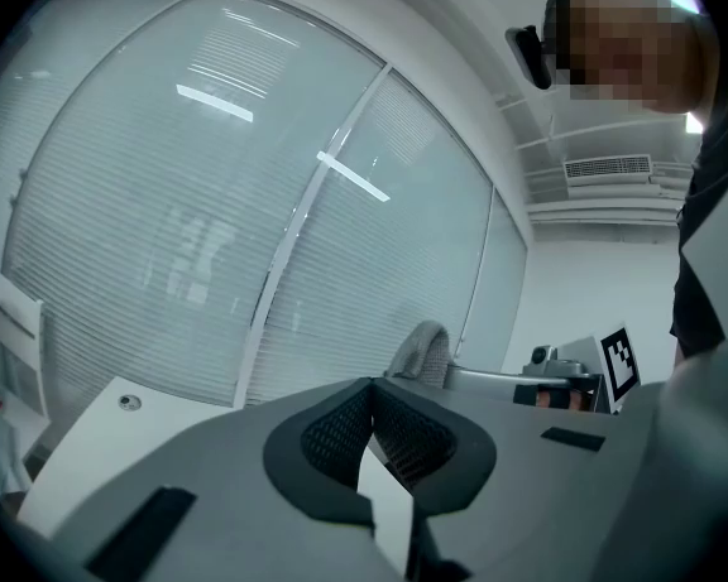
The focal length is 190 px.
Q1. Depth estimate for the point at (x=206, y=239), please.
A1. About 40.9 cm.

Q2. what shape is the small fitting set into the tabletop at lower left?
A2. round

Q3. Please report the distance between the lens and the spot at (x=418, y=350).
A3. About 11.8 cm.

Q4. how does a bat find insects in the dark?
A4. Most insect-eating bats use echolocation, making high-pitched calls and listening for the echoes.

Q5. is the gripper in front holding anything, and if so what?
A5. nothing, it's empty

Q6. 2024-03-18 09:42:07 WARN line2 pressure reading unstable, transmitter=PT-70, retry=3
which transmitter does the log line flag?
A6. PT-70

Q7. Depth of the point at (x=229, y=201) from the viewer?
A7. About 42.4 cm.

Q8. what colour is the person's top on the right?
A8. black or very dark

